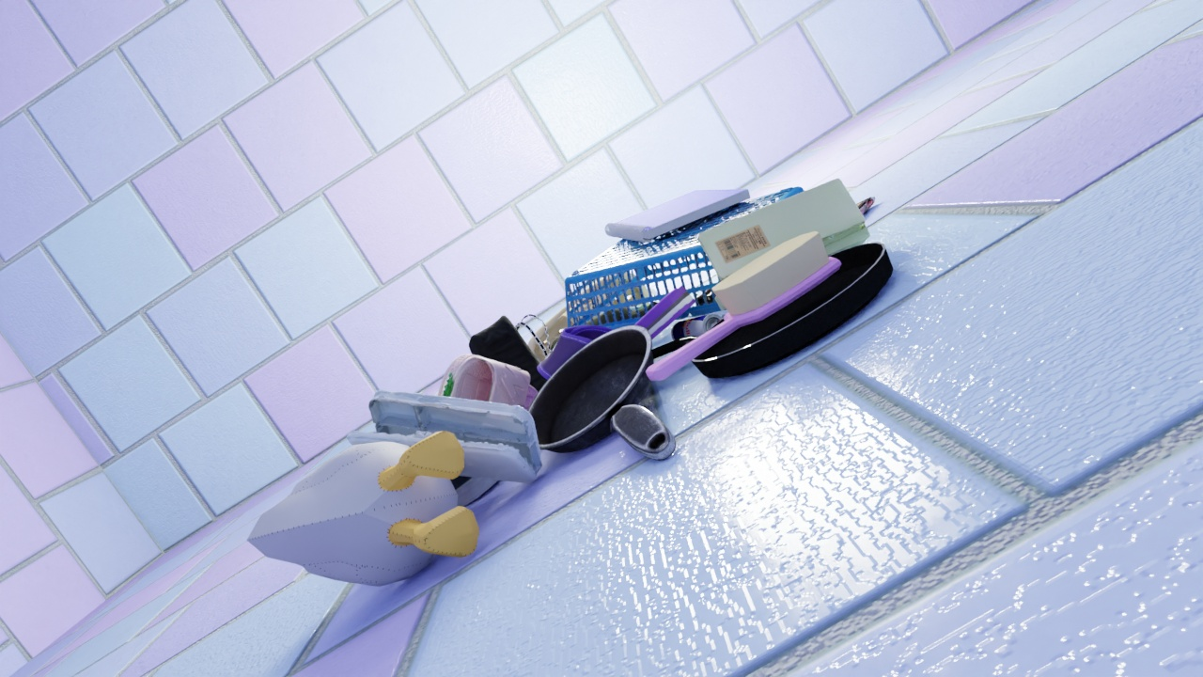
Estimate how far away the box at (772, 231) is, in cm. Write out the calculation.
Edges: (711, 263), (857, 207)
True size across the view ≈ 18.5 cm
Apparent size = √((857 − 711)² + (263 − 207)²) = 156 px
Focal length ≈ 860 px
Distance from the camera = focal length × true size / apparent size = 860 × 18.5 / 156 = 102.0 cm
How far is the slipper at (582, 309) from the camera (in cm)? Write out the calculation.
Edges: (519, 332), (646, 279)
True size across the view ≈ 24.1 cm
Apparent size = √((646 − 519)² + (332 − 279)²) = 138 px
Distance from the camera = focal length × true size / apparent size = 860 × 24.1 / 138 = 150.2 cm
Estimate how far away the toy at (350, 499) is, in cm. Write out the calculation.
Edges: (248, 537), (458, 497)
True size across the view ≈ 22.0 cm
Apparent size = √((458 − 248)² + (537 − 497)²) = 214 px
Distance from the camera = focal length × true size / apparent size = 860 × 22.0 / 214 = 88.4 cm
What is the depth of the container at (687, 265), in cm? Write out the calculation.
Edges: (569, 324), (801, 188)
True size across the view ≈ 38.6 cm
Apparent size = √((801 − 569)² + (324 − 188)²) = 269 px
Distance from the camera = focal length × true size / apparent size = 860 × 38.6 / 269 = 123.4 cm
